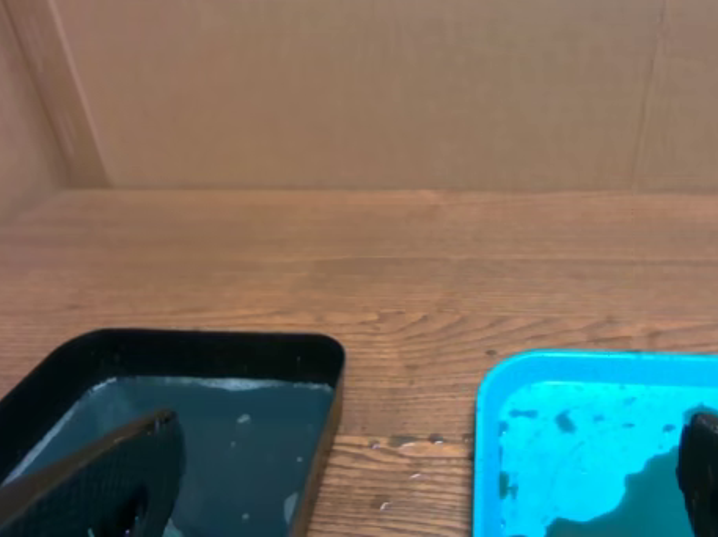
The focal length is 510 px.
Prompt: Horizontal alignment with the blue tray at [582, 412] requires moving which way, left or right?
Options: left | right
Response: right

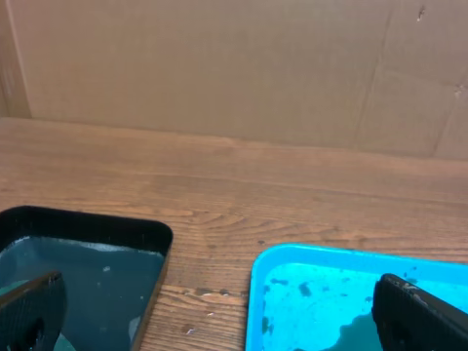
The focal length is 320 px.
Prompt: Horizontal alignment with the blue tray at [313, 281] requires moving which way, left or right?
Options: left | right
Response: right

